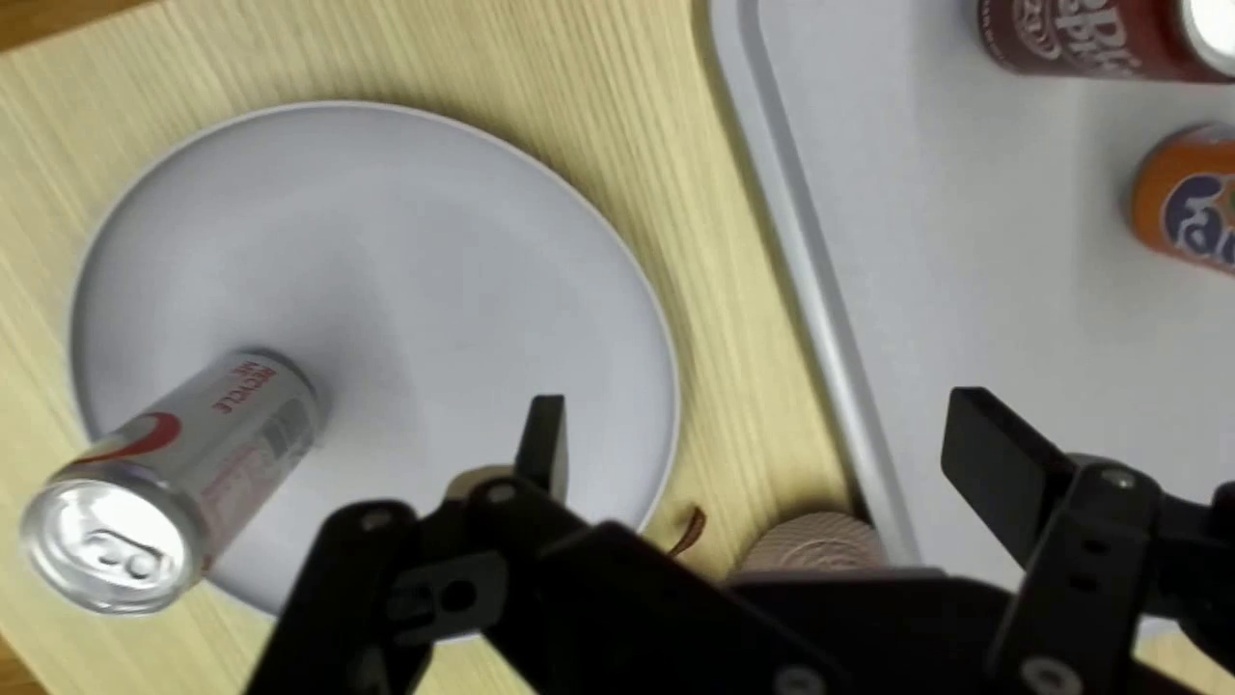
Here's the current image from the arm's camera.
Q1. Looking at the picture, what's the actual width of the silver Coke can?
A1. 5.6cm

Q2. For this photo, is the grey tray or the silver Coke can closer to the camera?
A2. the silver Coke can

Q3. How far is the round grey plate from me, looking through this camera?
A3. 30.1cm

